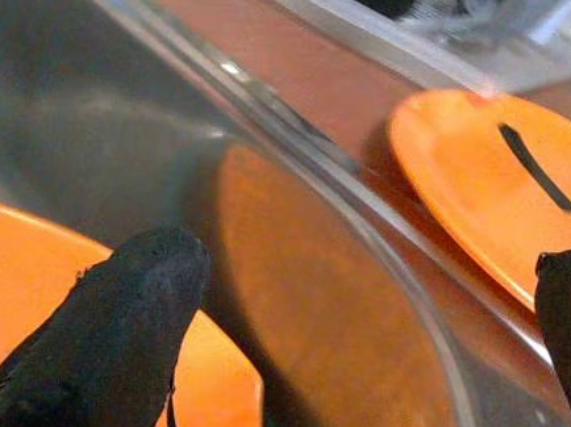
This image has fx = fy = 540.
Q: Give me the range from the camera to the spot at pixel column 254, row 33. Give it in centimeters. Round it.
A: 31 centimeters
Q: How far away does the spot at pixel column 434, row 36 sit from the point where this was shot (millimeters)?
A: 385 millimeters
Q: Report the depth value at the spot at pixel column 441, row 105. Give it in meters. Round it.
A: 0.29 meters
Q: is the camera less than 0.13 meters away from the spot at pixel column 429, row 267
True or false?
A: false
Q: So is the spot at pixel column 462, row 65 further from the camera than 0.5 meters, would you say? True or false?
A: false
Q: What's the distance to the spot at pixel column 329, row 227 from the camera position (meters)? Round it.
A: 0.20 meters
